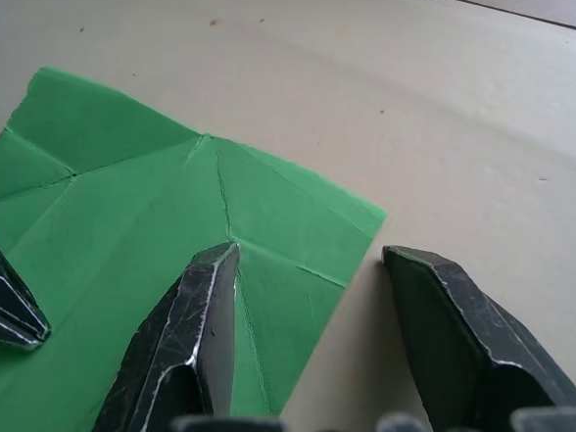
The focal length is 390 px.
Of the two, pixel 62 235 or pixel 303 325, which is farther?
pixel 62 235

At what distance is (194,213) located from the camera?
120mm

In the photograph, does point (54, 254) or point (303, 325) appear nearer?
point (303, 325)

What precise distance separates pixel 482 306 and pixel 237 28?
0.14 m

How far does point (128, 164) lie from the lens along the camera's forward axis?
0.13m

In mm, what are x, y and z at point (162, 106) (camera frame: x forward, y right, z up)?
(143, -47, 41)

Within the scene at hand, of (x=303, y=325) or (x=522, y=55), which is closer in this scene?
(x=303, y=325)

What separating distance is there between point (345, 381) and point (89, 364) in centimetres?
6.8

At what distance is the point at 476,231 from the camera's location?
103 millimetres

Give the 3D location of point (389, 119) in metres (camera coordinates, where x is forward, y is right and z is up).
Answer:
(0.125, 0.033, 0.032)

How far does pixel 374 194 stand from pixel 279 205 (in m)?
0.03

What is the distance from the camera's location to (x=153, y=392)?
0.06m

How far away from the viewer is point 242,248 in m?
0.11

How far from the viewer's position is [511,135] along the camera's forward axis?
0.376 ft

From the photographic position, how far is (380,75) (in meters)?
0.14

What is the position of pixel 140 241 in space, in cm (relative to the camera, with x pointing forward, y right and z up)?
(11.8, -4.6, -0.8)

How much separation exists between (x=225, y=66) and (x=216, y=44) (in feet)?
0.05

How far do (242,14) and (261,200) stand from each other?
9.6 centimetres

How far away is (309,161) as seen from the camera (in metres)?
0.12

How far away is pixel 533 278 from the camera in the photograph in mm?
94
